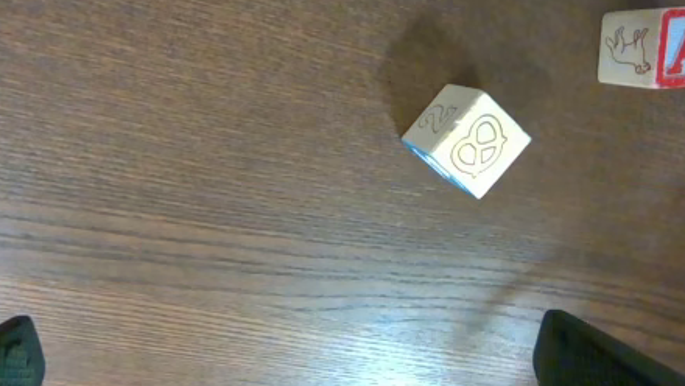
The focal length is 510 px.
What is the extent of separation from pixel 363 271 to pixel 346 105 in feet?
0.250

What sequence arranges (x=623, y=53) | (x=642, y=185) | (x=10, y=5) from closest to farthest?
(x=10, y=5)
(x=623, y=53)
(x=642, y=185)

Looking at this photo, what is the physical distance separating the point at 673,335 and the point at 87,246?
0.976 feet

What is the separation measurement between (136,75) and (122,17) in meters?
0.022

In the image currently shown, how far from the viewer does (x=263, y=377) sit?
0.237 metres

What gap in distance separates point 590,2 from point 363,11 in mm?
101

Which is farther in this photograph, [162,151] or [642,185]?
[642,185]

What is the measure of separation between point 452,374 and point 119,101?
20.2 centimetres

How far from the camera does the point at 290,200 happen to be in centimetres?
21.5

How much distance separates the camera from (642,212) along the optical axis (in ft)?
0.857

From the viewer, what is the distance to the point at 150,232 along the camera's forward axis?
8.03 inches

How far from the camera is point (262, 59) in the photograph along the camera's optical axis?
7.70 inches

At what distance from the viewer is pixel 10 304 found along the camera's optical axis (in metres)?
0.198

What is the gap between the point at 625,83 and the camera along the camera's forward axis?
21.9 centimetres

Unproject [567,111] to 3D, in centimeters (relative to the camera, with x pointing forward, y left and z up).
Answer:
(23.5, -10.0, 3.7)

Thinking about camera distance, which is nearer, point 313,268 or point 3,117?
point 3,117

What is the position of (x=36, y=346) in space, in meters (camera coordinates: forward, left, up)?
(0.090, 0.057, -0.029)

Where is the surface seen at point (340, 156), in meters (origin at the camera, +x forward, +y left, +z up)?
(0.215, 0.002, 0.016)

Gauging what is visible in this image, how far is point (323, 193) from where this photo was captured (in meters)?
0.218

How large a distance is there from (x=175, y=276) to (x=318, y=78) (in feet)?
0.338

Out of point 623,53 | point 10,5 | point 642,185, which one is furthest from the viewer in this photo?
point 642,185

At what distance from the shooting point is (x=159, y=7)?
0.180 metres

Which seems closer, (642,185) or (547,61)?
(547,61)
